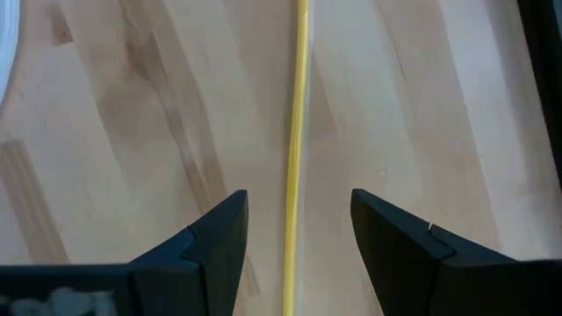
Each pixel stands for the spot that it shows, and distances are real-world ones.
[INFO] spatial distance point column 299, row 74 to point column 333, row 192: 8 cm
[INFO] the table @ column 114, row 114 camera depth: 17 cm
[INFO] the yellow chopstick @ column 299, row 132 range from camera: 17 cm
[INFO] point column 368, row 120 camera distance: 18 cm
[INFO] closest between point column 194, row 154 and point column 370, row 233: point column 370, row 233
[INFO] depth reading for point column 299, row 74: 17 cm
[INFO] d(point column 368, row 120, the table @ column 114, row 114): 15 cm
